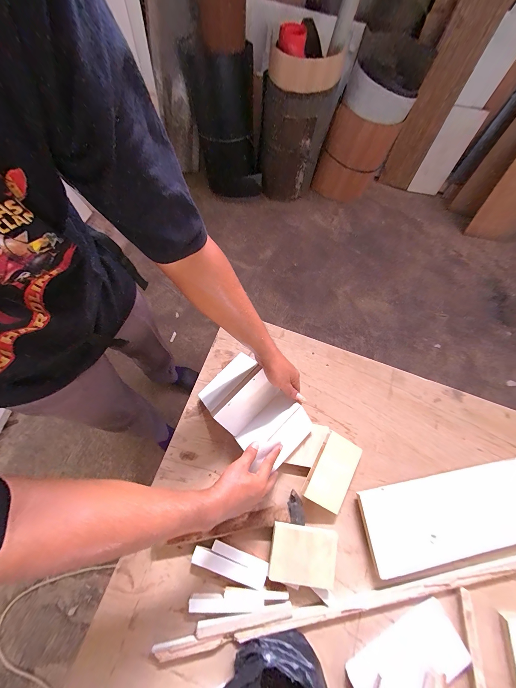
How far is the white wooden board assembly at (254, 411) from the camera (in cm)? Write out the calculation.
Opposite edges: (215, 376), (293, 452)
Actual size ≈ 23.8 cm
Apparent size = √((293 − 215)² + (452 − 376)²) = 109 px
Focal length ≈ 240 px
Distance = focal length × actual size ÷ apparent size = 240 × 23.8 ÷ 109 = 52.4 cm
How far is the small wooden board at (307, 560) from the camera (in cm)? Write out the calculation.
Opposite edges: (270, 553), (336, 561)
Actual size ≈ 13.0 cm
Apparent size = √((336 − 270)² + (561 − 553)²) = 66 px
Distance = focal length × actual size ÷ apparent size = 240 × 13.0 ÷ 66 = 47.3 cm
